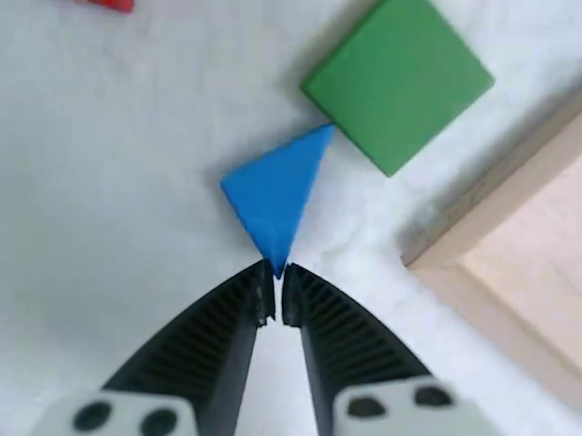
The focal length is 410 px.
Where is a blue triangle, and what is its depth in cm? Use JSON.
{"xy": [274, 194], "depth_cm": 11.7}
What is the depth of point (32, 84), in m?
0.113
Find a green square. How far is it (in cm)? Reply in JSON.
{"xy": [399, 82], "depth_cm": 10.8}
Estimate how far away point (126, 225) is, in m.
0.127
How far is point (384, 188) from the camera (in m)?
0.125
